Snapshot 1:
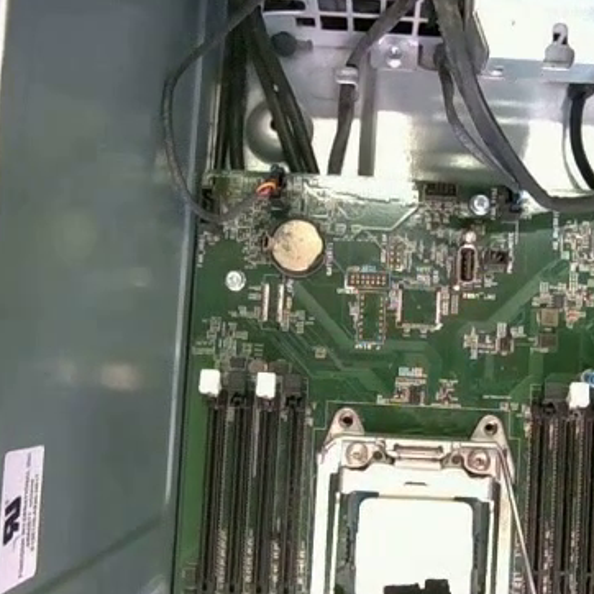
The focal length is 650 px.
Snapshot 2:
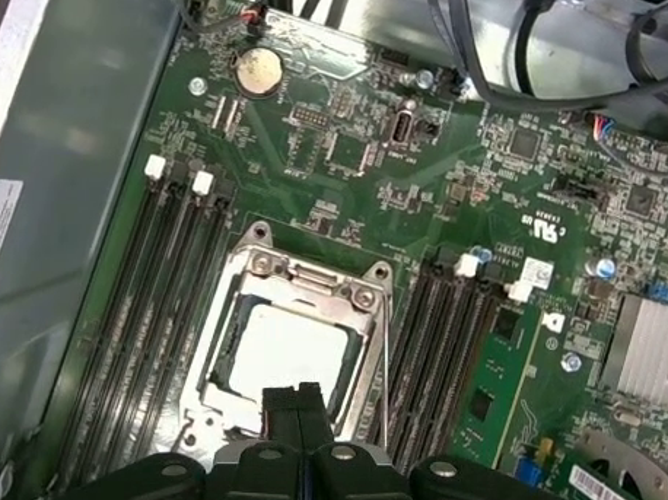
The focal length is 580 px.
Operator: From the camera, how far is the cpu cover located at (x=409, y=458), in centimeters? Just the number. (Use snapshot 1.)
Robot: 25
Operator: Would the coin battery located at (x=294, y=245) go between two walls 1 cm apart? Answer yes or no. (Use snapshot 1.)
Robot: No
